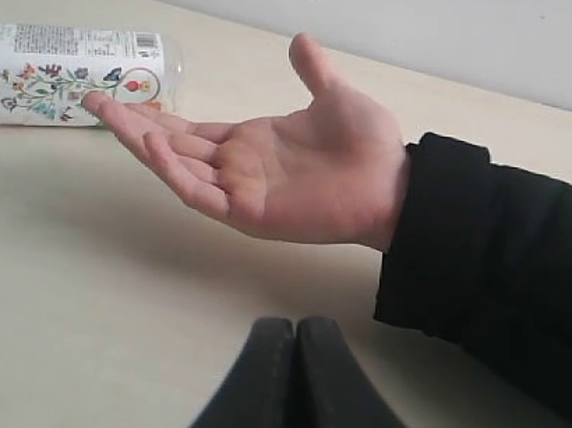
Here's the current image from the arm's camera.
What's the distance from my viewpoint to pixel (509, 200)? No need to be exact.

Pixel (509, 200) is at a depth of 12 in.

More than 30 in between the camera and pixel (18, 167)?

No.

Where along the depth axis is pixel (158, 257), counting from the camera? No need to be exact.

The distance between the lens and pixel (158, 257) is 16 in.

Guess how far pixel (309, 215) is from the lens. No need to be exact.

Pixel (309, 215) is at a depth of 13 in.

